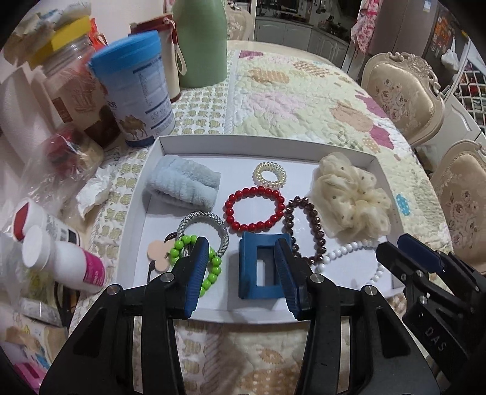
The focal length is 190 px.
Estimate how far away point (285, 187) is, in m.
0.236
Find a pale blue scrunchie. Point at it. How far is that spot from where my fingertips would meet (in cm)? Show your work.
Where the fingertips would meet: at (239, 247), depth ≈ 13.1 cm
Pale blue scrunchie: at (183, 183), depth ≈ 19.0 cm
Forward = object depth - fingertip depth = 19.0 - 13.1 = 5.9 cm
Right of the fingertips ≈ -6.0 cm
Down from the fingertips ≈ -5.2 cm
Distance = √(forward² + right² + down²) = √(5.9² + (-6.0)² + (-5.2)²) = 9.9 cm
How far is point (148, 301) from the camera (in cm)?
6.1
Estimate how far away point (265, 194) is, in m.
0.228
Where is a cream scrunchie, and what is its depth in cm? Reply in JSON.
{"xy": [350, 204], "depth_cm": 19.6}
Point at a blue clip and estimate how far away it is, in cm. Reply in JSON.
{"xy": [250, 242], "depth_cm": 17.0}
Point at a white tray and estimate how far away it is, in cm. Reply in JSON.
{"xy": [235, 156], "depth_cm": 25.7}
